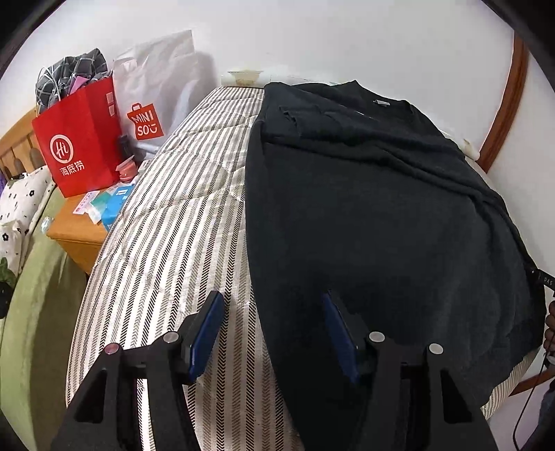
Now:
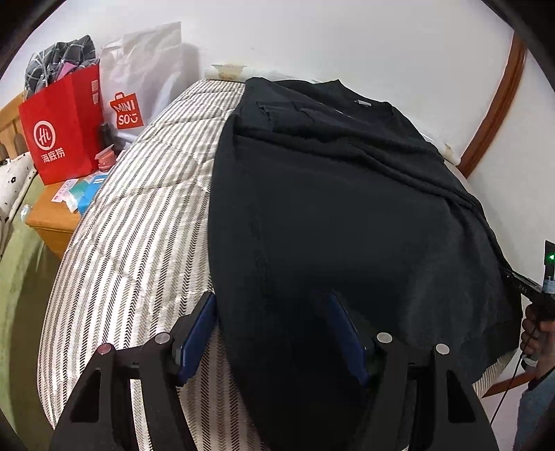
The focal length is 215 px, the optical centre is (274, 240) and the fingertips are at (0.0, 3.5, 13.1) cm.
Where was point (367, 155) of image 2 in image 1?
[394, 157]
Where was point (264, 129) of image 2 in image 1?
[291, 135]
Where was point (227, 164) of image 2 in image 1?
[258, 172]
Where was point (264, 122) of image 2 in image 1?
[290, 128]
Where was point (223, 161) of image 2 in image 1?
[253, 169]
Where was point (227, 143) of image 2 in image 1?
[255, 151]
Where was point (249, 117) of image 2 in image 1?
[275, 123]
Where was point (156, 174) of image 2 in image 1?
[185, 185]
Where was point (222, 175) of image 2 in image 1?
[254, 184]
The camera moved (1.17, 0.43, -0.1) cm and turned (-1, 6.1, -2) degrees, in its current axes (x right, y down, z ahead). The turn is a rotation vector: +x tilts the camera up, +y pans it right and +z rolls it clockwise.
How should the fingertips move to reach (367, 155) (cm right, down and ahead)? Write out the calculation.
Same point in image 1: (394, 157)
Lens distortion: too large to triangulate
Depth ≈ 24.6 cm
Right of the camera ≈ 12.2 cm
Down from the camera ≈ -11.2 cm
Offset = (right, down, depth) - fingertips = (12.2, -11.2, 24.6) - (0.0, 3.5, 13.1) = (12.2, -14.7, 11.5) cm
Would the fingertips close on that exact spot? no
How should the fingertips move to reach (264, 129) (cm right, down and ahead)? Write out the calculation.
Same point in image 1: (291, 135)
Lens distortion: too large to triangulate
Depth ≈ 22.4 cm
Right of the camera ≈ -1.2 cm
Down from the camera ≈ -12.9 cm
Offset = (right, down, depth) - fingertips = (-1.2, -12.9, 22.4) - (0.0, 3.5, 13.1) = (-1.2, -16.4, 9.3) cm
Would the fingertips close on that exact spot? no
